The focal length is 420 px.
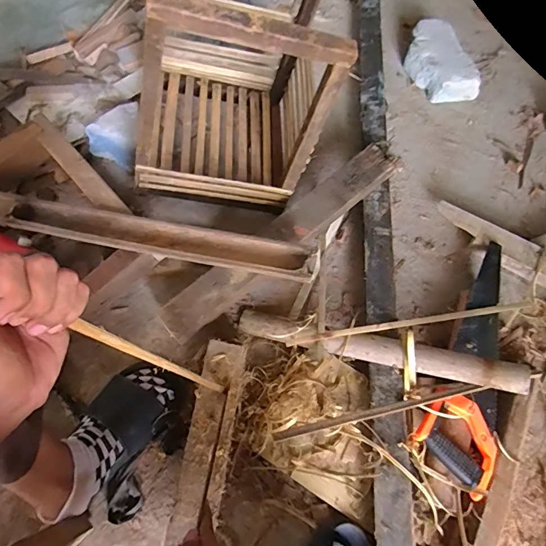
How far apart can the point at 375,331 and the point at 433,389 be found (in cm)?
13.2

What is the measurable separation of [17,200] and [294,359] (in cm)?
54.6

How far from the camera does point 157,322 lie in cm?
76.1

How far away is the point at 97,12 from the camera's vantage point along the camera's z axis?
1033 millimetres

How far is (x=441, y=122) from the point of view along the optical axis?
977 millimetres

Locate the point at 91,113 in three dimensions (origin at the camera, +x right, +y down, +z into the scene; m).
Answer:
(-0.413, -0.363, 0.947)

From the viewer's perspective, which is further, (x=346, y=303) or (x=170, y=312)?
(x=346, y=303)

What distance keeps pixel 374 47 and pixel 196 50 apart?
17.02 inches

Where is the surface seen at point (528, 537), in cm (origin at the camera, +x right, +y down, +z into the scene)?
(39.9, 41.3, 64.9)

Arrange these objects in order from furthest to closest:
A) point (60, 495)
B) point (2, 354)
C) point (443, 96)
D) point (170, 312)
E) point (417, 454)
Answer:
point (443, 96) > point (170, 312) > point (417, 454) > point (60, 495) > point (2, 354)

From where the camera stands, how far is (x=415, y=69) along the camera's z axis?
3.246 feet

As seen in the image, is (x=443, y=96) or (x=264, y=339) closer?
(x=264, y=339)

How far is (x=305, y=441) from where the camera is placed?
2.178ft

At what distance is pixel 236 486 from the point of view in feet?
2.163

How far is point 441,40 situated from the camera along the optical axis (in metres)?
0.988

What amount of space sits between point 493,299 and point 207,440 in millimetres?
551

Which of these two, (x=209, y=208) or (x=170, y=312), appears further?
(x=209, y=208)

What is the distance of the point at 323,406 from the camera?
67.4 centimetres

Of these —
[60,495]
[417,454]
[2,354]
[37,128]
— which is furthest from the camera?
[37,128]

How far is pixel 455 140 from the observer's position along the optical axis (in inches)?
37.62

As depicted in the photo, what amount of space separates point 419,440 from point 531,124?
786 millimetres

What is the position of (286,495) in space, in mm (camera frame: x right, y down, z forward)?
(21, 348, 650)

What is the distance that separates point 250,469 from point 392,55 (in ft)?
3.243
